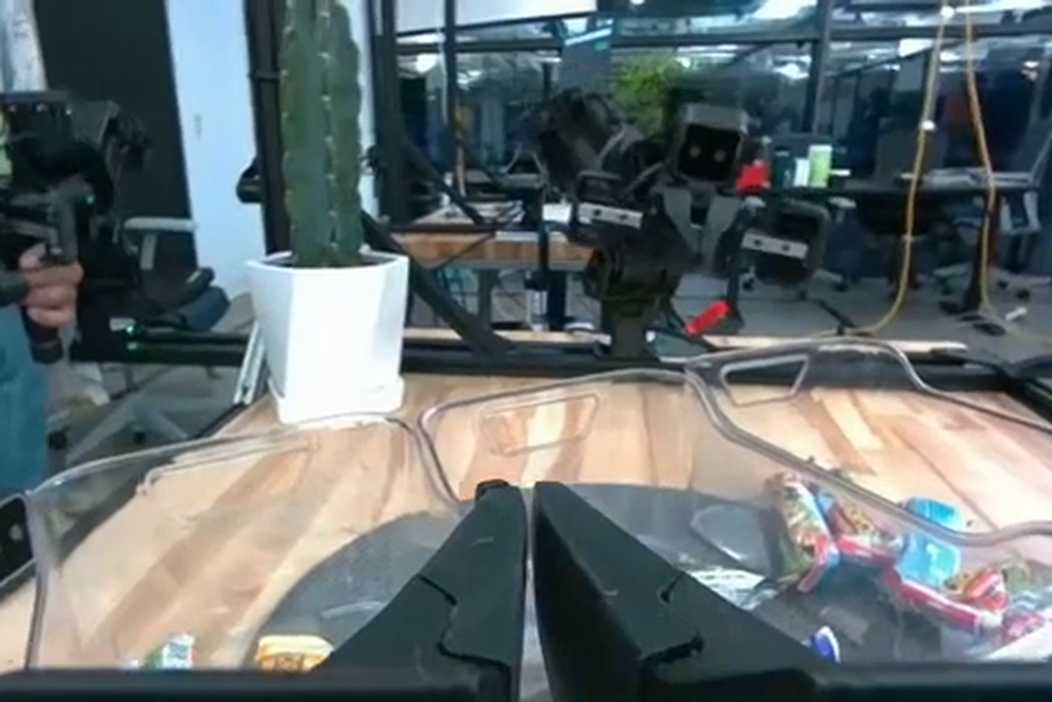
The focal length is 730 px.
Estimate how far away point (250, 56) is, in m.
0.689
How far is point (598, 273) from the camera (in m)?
0.737
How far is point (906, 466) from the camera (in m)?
0.552
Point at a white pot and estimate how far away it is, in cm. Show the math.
Position in the image: (330, 313)
Edge pixels: (327, 271), (331, 416)
Size in pixels = sqrt((331 - 327)^2 + (416 - 271)^2) = 145 px
Real size ≈ 12.9 cm
Distance = focal length * real size / size in pixels = 730 * 12.9 / 145 = 64.9 cm
